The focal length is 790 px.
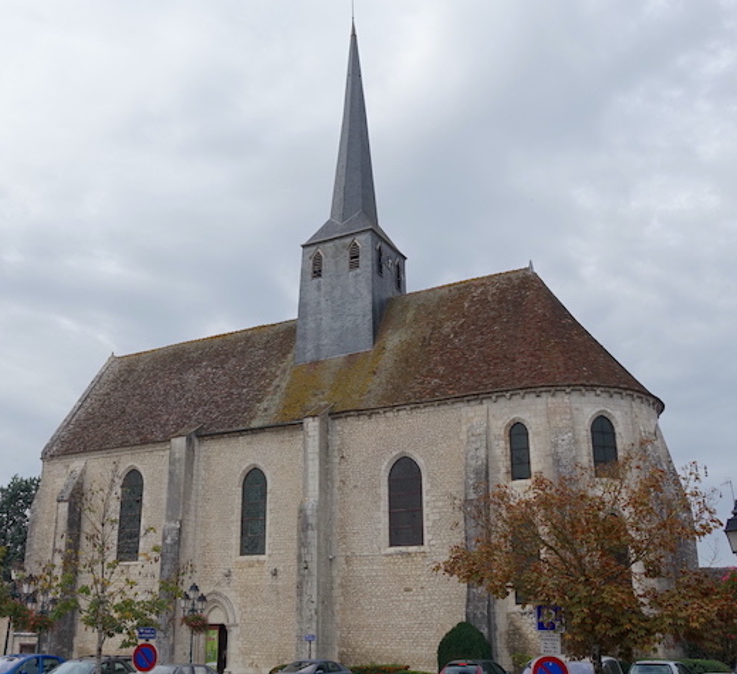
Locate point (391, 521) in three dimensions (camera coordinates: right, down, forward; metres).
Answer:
(0.75, 6.10, 26.07)

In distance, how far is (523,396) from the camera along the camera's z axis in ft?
82.4

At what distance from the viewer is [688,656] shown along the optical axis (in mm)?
24643

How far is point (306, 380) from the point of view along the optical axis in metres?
30.3

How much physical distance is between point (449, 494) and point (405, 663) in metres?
5.35

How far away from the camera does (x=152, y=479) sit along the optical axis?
3065 centimetres

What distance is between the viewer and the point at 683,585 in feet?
35.1

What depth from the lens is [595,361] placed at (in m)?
25.8

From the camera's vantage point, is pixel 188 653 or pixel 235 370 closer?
pixel 188 653

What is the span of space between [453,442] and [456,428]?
0.47 meters

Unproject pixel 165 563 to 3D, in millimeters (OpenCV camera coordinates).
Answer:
(-7276, 8116, 27940)

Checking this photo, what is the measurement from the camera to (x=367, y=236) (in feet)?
105

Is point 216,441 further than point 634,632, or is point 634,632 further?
point 216,441

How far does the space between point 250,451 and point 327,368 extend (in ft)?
14.2

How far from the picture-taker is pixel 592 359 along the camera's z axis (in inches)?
1020

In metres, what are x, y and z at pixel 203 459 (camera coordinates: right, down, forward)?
(-6.28, 4.68, 29.86)

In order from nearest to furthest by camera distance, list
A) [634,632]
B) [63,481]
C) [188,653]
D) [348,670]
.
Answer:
[634,632] → [348,670] → [188,653] → [63,481]

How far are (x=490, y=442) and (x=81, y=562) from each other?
16722 mm

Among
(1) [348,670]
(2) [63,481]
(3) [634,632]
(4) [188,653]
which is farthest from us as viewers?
(2) [63,481]

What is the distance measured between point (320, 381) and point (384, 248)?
6.91 meters

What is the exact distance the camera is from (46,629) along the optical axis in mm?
28404

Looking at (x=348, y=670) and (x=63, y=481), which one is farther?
(x=63, y=481)

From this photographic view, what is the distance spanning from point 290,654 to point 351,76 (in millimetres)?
25940
